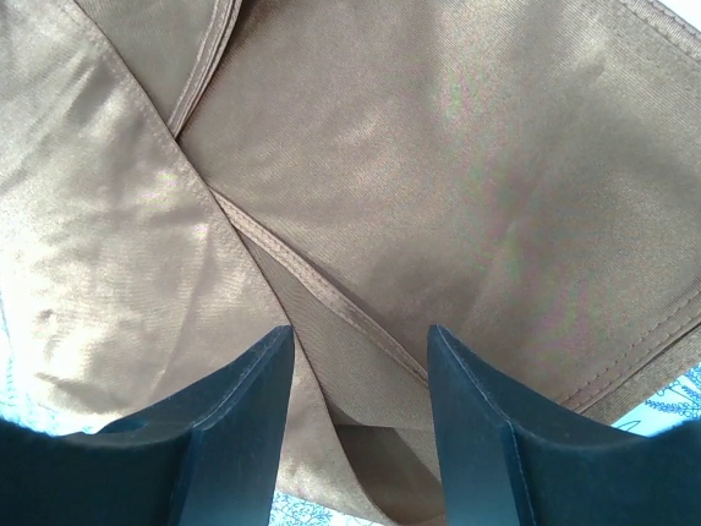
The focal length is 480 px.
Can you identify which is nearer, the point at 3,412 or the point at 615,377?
the point at 615,377

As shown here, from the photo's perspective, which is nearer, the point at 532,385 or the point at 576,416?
the point at 576,416

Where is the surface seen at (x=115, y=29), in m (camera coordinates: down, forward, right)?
(-0.105, 0.220, -0.106)

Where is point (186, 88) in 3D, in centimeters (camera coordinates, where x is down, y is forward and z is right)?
(-7.7, 21.4, -7.2)

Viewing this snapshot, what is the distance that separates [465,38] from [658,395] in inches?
5.17

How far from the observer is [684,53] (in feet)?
0.44

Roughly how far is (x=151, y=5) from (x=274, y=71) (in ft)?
0.23

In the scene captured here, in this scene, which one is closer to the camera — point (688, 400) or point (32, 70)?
point (688, 400)

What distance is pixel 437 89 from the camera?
167mm

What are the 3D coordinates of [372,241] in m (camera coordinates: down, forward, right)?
(-0.008, 0.183, 0.008)

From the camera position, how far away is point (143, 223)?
0.23m

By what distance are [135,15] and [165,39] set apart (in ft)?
0.06

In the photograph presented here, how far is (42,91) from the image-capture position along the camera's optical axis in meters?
0.23

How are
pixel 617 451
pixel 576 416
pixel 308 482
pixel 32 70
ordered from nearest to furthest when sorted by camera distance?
pixel 617 451
pixel 576 416
pixel 308 482
pixel 32 70

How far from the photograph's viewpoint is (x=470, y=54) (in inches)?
6.33

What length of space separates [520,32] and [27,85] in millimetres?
224

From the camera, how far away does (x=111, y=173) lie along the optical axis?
231mm

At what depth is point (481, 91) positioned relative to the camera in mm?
160

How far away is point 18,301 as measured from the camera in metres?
0.25

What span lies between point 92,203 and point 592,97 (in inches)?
8.70

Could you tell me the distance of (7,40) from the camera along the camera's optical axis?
9.17 inches

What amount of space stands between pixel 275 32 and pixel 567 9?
108mm

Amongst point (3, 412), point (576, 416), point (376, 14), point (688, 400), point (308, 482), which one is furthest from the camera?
point (3, 412)
